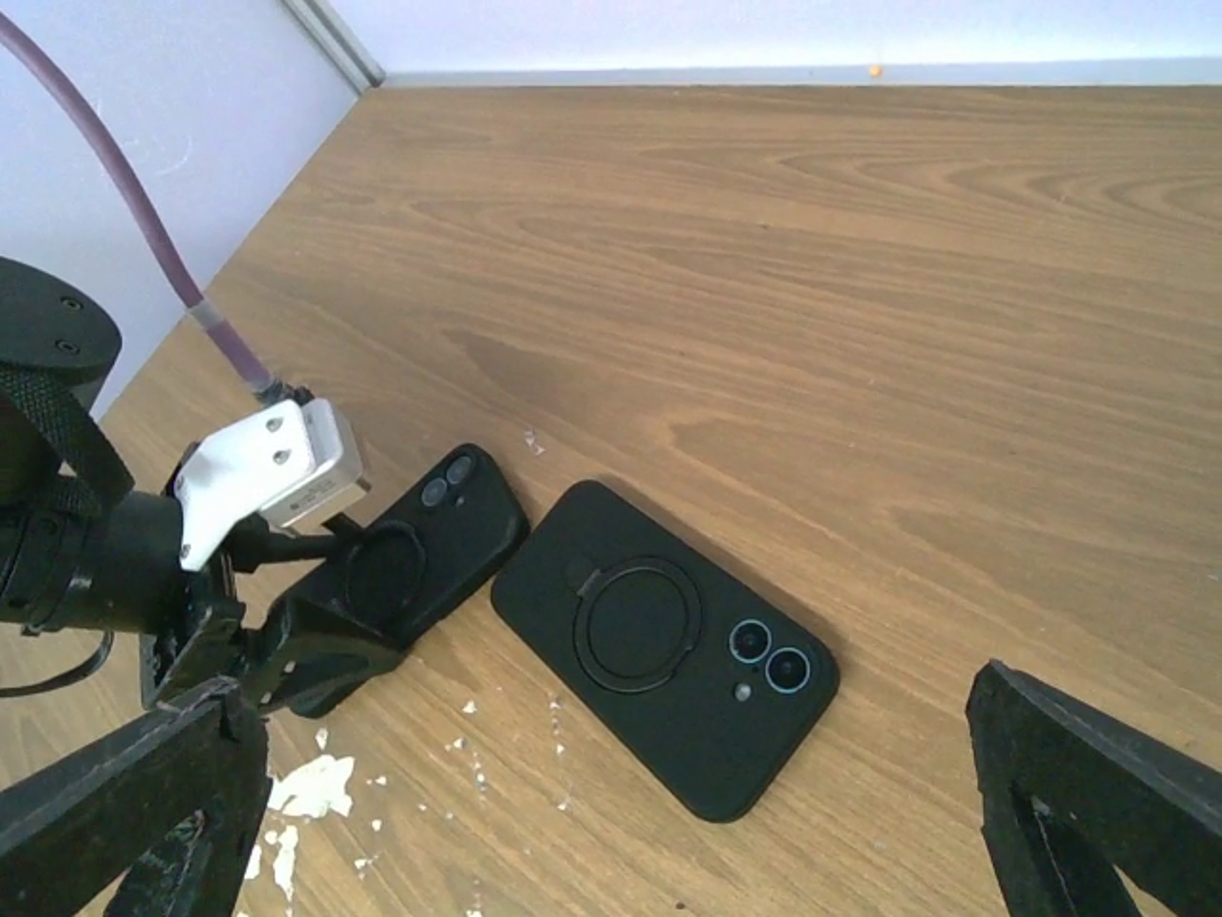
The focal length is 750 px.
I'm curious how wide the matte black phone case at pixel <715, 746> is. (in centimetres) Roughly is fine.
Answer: Approx. 7 centimeters
